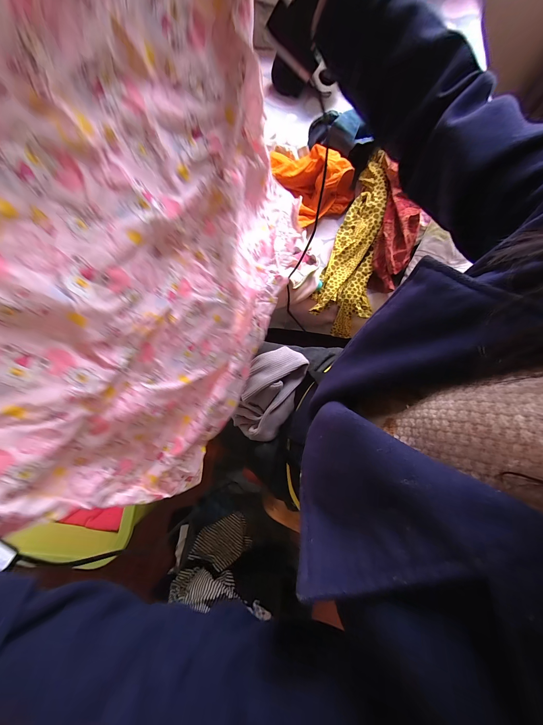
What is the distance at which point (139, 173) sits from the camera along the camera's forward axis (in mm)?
266

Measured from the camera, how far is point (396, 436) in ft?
0.635

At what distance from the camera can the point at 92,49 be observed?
0.693 ft

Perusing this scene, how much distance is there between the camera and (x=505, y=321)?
0.499 ft

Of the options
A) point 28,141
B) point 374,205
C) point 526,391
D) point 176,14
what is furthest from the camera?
point 374,205

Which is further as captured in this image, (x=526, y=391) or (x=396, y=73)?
(x=396, y=73)

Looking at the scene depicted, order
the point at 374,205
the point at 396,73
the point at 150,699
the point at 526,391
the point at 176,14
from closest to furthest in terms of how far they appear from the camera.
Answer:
the point at 526,391 < the point at 150,699 < the point at 176,14 < the point at 396,73 < the point at 374,205

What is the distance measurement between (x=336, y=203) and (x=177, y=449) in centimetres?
74.8

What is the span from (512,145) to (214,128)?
0.983ft

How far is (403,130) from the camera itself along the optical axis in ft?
0.962

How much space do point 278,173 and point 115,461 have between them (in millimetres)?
713

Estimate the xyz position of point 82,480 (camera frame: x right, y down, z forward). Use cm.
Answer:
(-22.7, 14.2, 30.9)

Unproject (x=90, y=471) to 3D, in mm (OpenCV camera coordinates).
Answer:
(-225, 135, 318)

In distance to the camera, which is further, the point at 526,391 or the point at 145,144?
the point at 145,144

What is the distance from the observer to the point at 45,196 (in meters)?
0.224

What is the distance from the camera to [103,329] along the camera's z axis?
268 mm

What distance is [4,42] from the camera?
174 millimetres

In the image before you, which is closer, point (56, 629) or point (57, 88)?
point (56, 629)

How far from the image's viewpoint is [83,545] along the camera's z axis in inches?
21.92

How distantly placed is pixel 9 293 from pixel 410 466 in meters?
0.324

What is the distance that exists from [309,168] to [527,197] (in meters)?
0.602

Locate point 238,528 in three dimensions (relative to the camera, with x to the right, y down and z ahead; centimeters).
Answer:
(-10.5, 52.4, 81.3)

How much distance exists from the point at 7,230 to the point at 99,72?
0.158m
